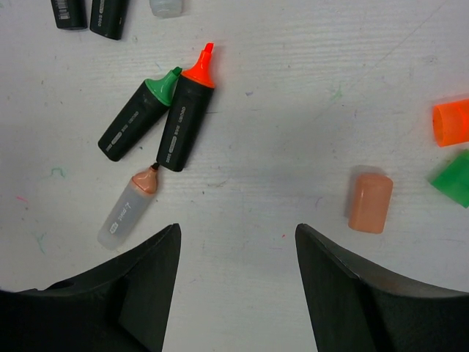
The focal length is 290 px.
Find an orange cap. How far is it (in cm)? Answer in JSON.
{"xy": [450, 116], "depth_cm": 17.4}
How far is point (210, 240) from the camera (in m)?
0.26
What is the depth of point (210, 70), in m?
0.21
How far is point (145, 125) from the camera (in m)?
0.23
